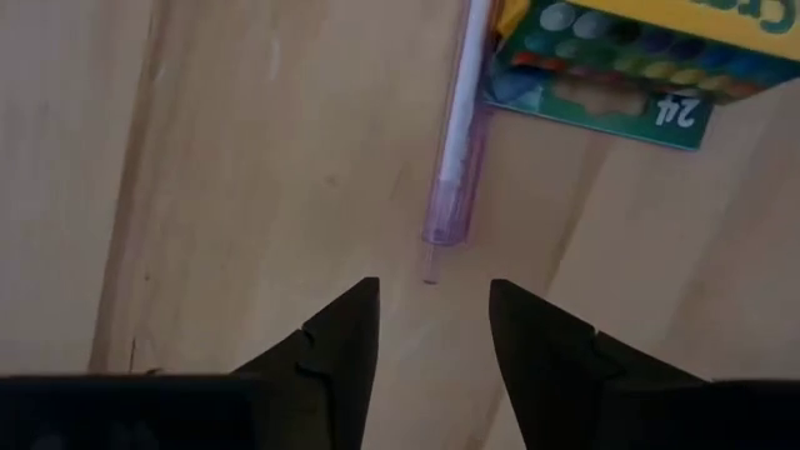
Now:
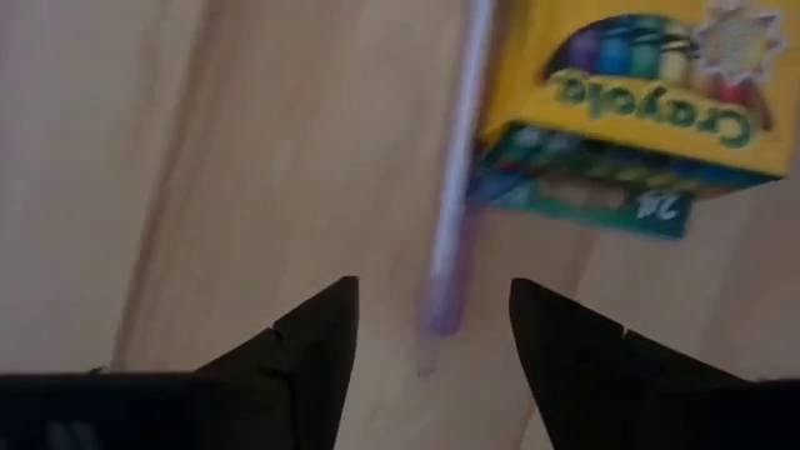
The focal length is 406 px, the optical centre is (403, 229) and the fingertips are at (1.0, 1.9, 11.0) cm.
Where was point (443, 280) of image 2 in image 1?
[452, 187]
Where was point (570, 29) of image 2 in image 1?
out of view
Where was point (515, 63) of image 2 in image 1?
out of view
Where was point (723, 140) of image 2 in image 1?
[764, 25]
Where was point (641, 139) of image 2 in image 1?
[678, 21]
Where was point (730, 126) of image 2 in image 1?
[773, 10]
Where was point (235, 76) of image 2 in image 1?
out of view
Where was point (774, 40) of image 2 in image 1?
out of view
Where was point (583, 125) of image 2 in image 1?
[614, 2]
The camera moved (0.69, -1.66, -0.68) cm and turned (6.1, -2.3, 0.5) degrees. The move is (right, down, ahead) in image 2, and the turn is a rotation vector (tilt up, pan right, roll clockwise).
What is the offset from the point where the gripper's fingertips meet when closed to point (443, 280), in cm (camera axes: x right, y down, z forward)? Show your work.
Same point in image 1: (452, 187)
Lens distortion: small
Corrected for the turn = (452, 187) rotated by (-6.1, 2.3, -0.5) degrees = (468, 230)
Shift in y = 230 - 280 = -50 px
Pixels from centre = 230 - 229 = 1 px
Depth = (focal length × move down - pixels from centre × move ahead) / shift = (406 × (-1.66) - 1 × (-0.68)) / (-50) = (-673.96 - (-0.68)) / (-50) = -673.28 / (-50) = 13.5 cm
Right of the camera = (x - centre x) × depth / focal length = (443 - 403) × 13.5 / 406 = 1.3 cm
Down from the camera = (y - centre y) × depth / focal length = (280 - 229) × 13.5 / 406 = 1.7 cm
Offset = (right, down, depth) - fingertips = (1.3, 1.7, 13.5) - (1.0, 1.9, 11.0) = (0.3, -0.2, 2.5) cm
Between the fingers? no
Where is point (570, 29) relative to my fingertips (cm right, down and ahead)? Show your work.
Same point in image 1: out of view, so can't triangulate
Depth ≈ 10.3 cm
Right of the camera = (x - centre x) × depth / focal length = (570 - 403) × 10.3 / 406 = 4.2 cm
Down from the camera = (y - centre y) × depth / focal length = (29 - 229) × 10.3 / 406 = -5.1 cm
Offset = (right, down, depth) - fingertips = (4.2, -5.1, 10.3) - (1.0, 1.9, 11.0) = (3.2, -7.0, -0.7) cm
Between the fingers? no
